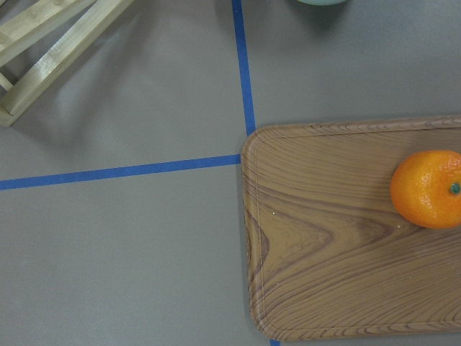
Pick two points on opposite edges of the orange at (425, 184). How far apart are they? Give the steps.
Real span ≈ 6.8 cm
Edges: (425, 151), (425, 227)
Span in the image = 227 - 151 = 76 px
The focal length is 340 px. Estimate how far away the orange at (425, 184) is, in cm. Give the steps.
Distance from the camera = focal length × real span / span in the image = 340 × 6.8 / 76 = 30.4 cm
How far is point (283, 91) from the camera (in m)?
0.353
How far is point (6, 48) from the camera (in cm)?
27.6
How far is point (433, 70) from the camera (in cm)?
35.1
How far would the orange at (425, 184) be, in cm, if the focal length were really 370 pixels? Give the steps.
Distance from the camera = focal length × real span / span in the image = 370 × 6.8 / 76 = 33.1 cm
